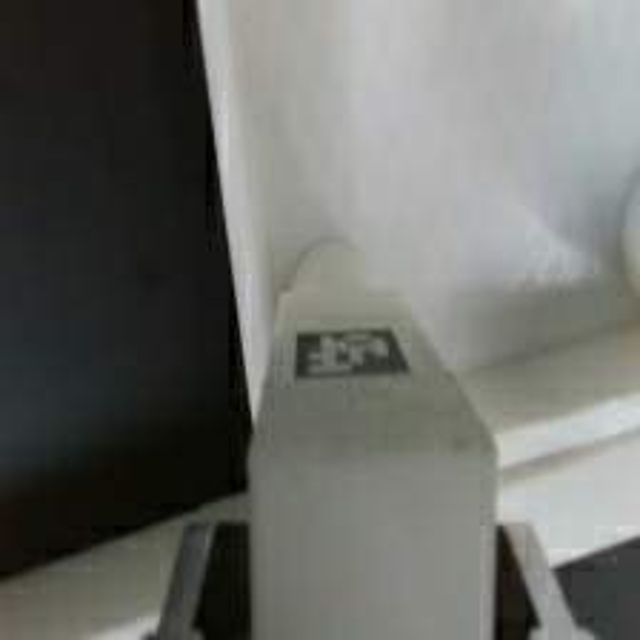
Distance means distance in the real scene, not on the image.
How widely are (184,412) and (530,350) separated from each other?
124 millimetres

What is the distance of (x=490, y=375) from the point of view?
16.1 centimetres

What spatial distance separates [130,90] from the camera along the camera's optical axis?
138mm

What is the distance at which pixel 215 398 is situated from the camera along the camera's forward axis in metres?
0.160

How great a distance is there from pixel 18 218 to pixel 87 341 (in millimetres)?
30

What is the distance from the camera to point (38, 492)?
0.163 metres

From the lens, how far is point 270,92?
5.50 inches

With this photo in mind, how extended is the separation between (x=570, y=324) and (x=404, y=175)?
68 millimetres

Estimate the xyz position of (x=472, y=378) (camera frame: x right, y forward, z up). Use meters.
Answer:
(0.053, 0.162, -0.013)

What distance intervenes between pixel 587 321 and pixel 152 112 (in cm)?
15.2

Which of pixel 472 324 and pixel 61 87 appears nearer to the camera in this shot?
pixel 61 87

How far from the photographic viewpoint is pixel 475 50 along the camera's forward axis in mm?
141

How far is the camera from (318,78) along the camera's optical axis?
0.140 meters

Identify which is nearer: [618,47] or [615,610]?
[618,47]

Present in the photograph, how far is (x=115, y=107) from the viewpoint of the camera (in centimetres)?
13.9

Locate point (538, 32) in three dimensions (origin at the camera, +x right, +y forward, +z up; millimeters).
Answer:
(67, 141, 49)

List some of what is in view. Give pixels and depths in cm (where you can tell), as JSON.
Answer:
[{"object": "leg", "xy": [358, 430]}, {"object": "tabletop", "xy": [430, 172], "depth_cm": 14.8}]

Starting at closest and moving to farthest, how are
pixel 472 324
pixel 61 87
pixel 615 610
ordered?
1. pixel 61 87
2. pixel 472 324
3. pixel 615 610
